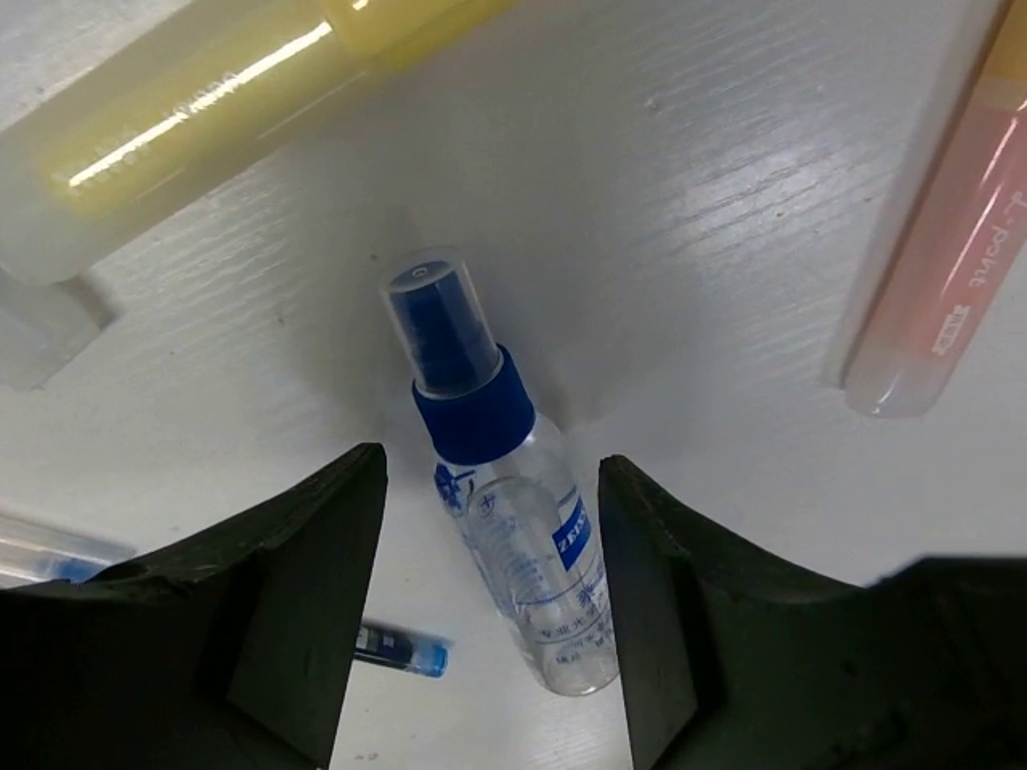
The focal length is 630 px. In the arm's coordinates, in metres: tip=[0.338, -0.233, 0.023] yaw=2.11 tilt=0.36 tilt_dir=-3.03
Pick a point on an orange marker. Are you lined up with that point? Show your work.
Orange marker: at (947, 273)
Going straight down, the gripper lands at: (487, 461)
Offset right in the picture ≈ 0.101 m
Offset up in the picture ≈ 0.043 m
Picture right, in the arm's axes = (cos(yaw), sin(yaw)) = (cos(2.11), sin(2.11)) = (-0.513, 0.858)
Picture up, in the arm's axes = (-sin(yaw), cos(yaw)) = (-0.858, -0.513)
Move = offset right * picture right + offset up * picture up = 0.101 * (-0.513, 0.858) + 0.043 * (-0.858, -0.513) = (-0.089, 0.065) m
Goal = tip + move = (0.338, -0.233) + (-0.089, 0.065) = (0.249, -0.168) m
Distance to move = sqrt((-0.089)^2 + 0.065^2) = 0.110 m
Lined up (within 0.02 m)? 0.110 >= 0.02, so no
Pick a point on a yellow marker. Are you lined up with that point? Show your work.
Yellow marker: at (194, 113)
Going straight down, the gripper lands at: (487, 461)
Offset right in the picture ≈ -0.047 m
Offset up in the picture ≈ 0.077 m
Picture right, in the arm's axes = (cos(yaw), sin(yaw)) = (cos(2.11), sin(2.11)) = (-0.513, 0.858)
Picture up, in the arm's axes = (-sin(yaw), cos(yaw)) = (-0.858, -0.513)
Move = offset right * picture right + offset up * picture up = -0.047 * (-0.513, 0.858) + 0.077 * (-0.858, -0.513) = (-0.042, -0.080) m
Goal = tip + move = (0.338, -0.233) + (-0.042, -0.080) = (0.296, -0.313) m
Distance to move = sqrt((-0.042)^2 + (-0.080)^2) = 0.090 m
Lined up (within 0.02 m)? 0.090 >= 0.02, so no
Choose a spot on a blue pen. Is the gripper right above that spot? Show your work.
Blue pen: at (403, 650)
Going straight down, the gripper lands at: (487, 461)
Offset right in the picture ≈ -0.027 m
Offset up in the picture ≈ -0.080 m
Picture right, in the arm's axes = (cos(yaw), sin(yaw)) = (cos(2.11), sin(2.11)) = (-0.513, 0.858)
Picture up, in the arm's axes = (-sin(yaw), cos(yaw)) = (-0.858, -0.513)
Move = offset right * picture right + offset up * picture up = -0.027 * (-0.513, 0.858) + (-0.080) * (-0.858, -0.513) = (0.082, 0.018) m
Goal = tip + move = (0.338, -0.233) + (0.082, 0.018) = (0.420, -0.215) m
Distance to move = sqrt(0.082^2 + 0.018^2) = 0.084 m
Lined up (within 0.02 m)? 0.084 >= 0.02, so no
